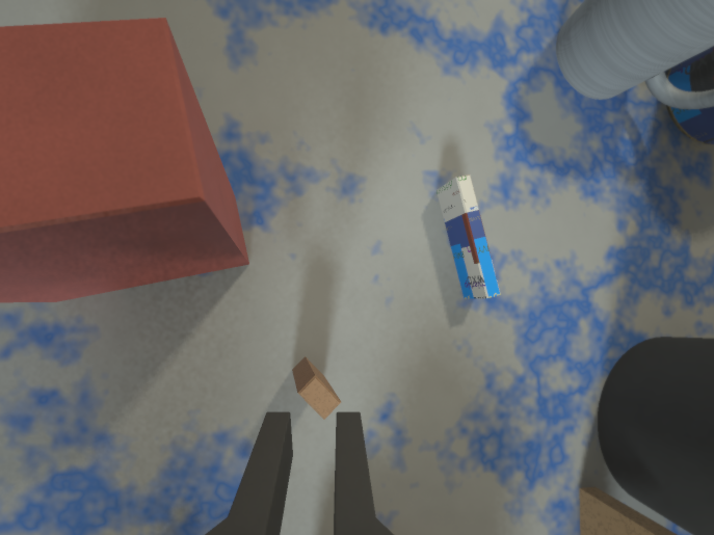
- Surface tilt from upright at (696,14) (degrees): 4
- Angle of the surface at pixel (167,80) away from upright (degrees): 90
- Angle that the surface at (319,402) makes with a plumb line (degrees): 89
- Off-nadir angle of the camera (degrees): 15
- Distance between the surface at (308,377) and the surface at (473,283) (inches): 4.5
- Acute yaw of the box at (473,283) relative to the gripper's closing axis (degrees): 76
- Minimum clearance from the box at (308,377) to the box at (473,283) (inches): 3.9
